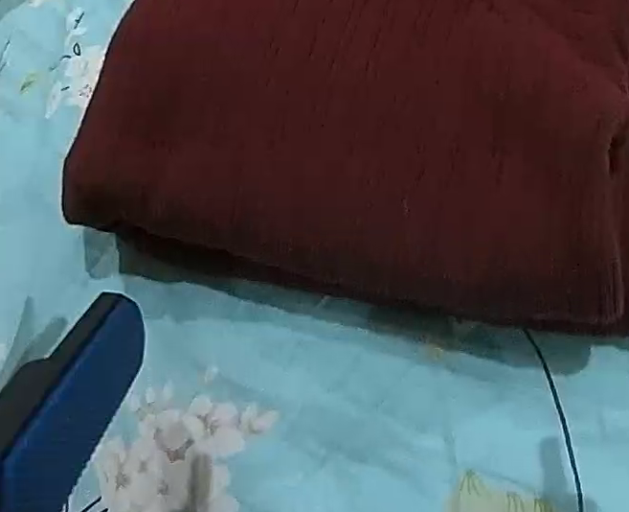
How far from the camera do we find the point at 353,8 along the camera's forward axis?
197 mm

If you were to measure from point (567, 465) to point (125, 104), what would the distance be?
206 mm

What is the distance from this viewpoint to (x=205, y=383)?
0.222m

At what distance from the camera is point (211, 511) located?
201mm

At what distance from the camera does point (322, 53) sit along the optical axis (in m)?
0.195

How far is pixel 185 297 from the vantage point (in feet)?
0.787

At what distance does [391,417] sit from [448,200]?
0.076 m

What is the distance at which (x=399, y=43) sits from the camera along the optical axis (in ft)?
0.620

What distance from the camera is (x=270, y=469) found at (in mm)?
200

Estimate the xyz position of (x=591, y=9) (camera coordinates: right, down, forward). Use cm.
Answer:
(9.5, -8.3, 17.4)

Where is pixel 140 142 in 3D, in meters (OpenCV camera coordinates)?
(-0.068, -0.041, 0.218)

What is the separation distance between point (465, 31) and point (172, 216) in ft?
0.404

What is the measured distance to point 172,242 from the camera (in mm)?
252

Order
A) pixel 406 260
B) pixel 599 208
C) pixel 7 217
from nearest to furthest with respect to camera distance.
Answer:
pixel 599 208, pixel 406 260, pixel 7 217

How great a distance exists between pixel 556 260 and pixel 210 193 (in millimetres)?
117

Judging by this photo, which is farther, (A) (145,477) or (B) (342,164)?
(A) (145,477)

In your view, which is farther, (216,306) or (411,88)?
(216,306)

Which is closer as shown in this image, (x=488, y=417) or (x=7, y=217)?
(x=488, y=417)

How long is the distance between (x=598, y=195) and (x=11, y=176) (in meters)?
0.311

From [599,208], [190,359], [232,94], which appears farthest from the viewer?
[190,359]

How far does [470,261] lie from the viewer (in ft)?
0.550

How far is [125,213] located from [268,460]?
0.346 ft

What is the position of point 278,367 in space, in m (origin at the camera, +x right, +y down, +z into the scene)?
(-0.014, 0.041, 0.214)
